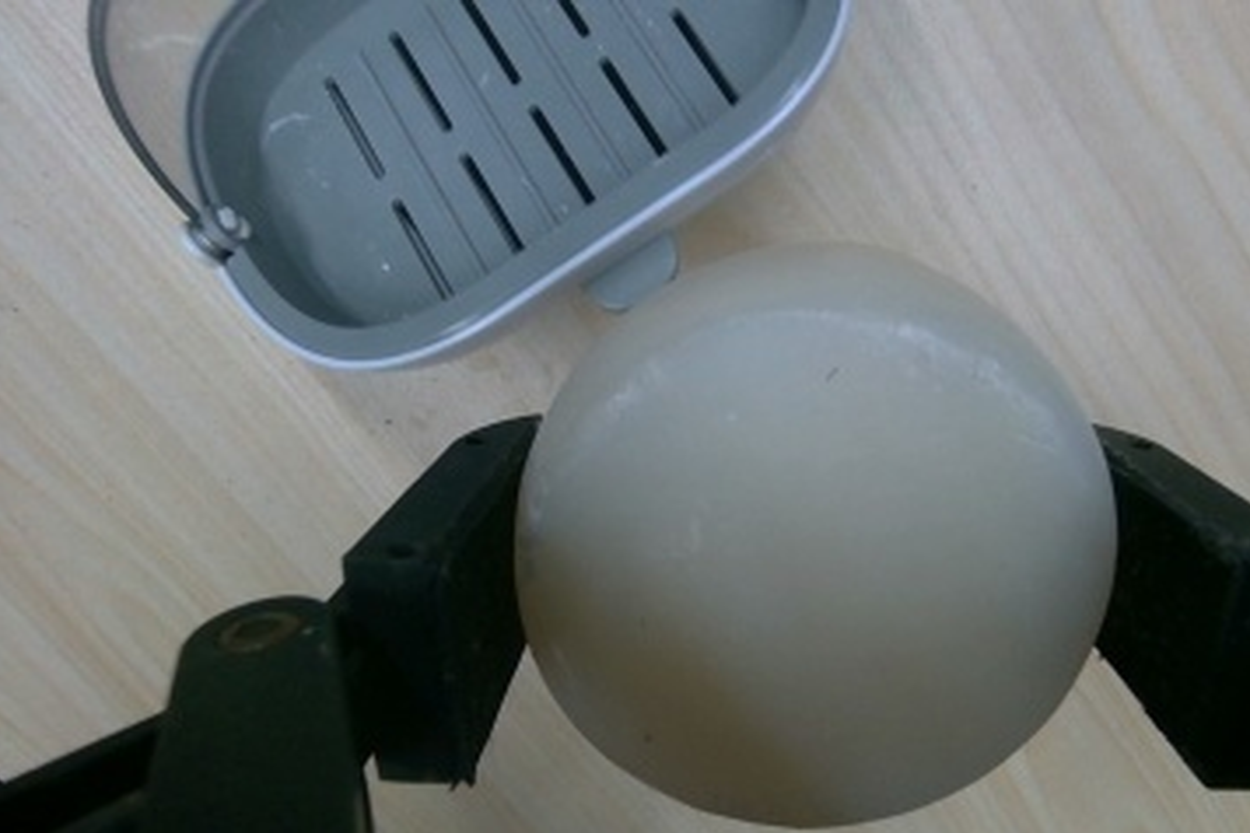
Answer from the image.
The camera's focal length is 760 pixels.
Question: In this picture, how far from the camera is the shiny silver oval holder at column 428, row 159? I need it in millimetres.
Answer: About 150 mm

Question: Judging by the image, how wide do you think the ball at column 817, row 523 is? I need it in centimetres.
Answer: About 6.3 cm

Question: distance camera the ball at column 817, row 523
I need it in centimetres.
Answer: About 7.4 cm

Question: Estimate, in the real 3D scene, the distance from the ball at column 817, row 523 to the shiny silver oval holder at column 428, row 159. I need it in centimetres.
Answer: About 11.9 cm

